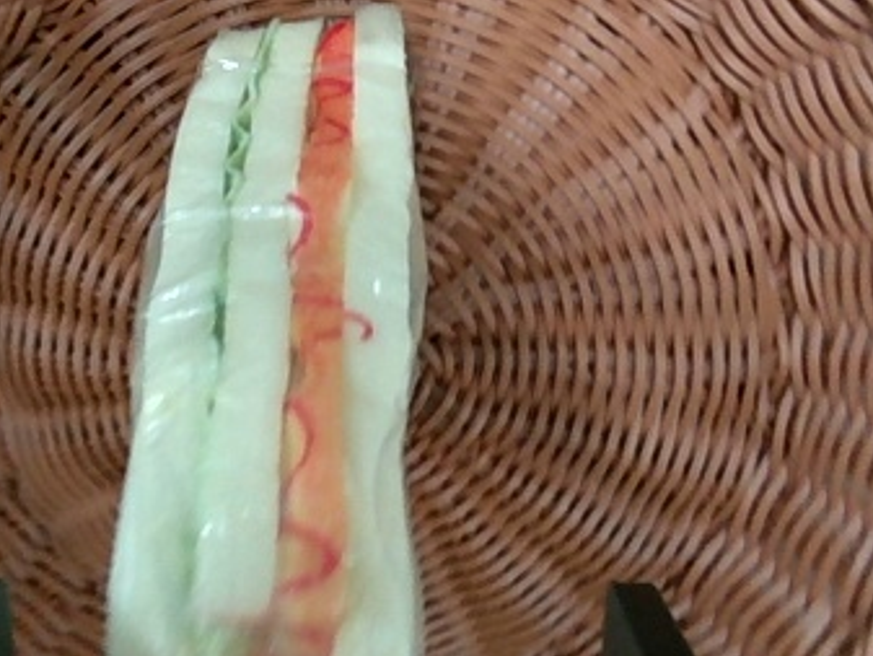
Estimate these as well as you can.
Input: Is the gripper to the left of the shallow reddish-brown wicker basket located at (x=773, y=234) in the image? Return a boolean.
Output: True
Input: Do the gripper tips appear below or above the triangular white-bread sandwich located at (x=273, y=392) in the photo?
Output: In the photo, the gripper tips are below the triangular white-bread sandwich located at (x=273, y=392).
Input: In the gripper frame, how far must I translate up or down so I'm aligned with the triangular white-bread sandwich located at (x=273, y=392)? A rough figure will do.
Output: The gripper's vertical error to the triangular white-bread sandwich located at (x=273, y=392), expressed in its own frame, is 0.03 m up.
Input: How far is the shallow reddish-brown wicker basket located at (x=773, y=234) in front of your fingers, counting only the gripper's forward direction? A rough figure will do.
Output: In the pointing direction, the distance still to close between the jaws and the shallow reddish-brown wicker basket located at (x=773, y=234) is 0.09 m.
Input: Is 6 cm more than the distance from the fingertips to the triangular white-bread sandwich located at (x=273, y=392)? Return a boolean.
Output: True
